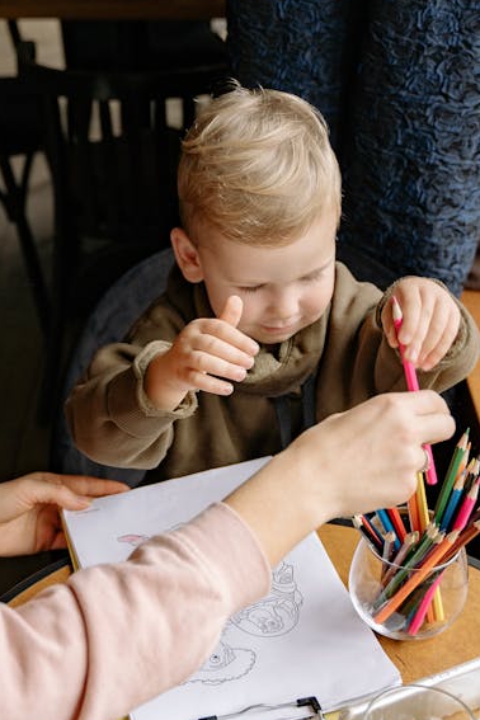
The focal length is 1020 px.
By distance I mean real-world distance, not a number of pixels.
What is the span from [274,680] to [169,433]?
0.40m

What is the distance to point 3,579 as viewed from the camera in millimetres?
2126

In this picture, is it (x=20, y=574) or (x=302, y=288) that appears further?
(x=20, y=574)

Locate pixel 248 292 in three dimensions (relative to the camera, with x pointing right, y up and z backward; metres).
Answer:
(0.01, 0.08, -1.18)

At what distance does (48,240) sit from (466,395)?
6.64ft

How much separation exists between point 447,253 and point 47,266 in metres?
1.82

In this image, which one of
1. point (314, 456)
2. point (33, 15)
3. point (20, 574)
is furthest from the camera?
point (33, 15)

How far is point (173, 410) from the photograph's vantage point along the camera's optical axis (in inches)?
44.0

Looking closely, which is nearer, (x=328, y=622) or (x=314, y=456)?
(x=314, y=456)

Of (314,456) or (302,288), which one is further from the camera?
(302,288)

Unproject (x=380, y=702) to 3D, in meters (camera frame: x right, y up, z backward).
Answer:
(0.12, -0.28, -0.83)

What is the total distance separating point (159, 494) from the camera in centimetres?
117

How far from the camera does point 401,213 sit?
1636mm

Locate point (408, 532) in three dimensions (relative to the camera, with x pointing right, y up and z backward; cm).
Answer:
(16, -17, -99)

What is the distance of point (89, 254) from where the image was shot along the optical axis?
2.84 metres

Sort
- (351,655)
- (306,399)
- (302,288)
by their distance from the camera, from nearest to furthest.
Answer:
(351,655) < (302,288) < (306,399)

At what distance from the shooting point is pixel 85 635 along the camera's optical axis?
2.28 feet

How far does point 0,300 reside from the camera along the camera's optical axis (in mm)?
3111

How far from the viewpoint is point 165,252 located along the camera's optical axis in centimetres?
149

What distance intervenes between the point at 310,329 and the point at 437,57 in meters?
0.47

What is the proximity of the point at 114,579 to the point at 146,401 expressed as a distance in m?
0.41

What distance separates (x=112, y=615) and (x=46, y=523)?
0.54 meters

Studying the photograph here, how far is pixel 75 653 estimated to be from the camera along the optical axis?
0.69 meters
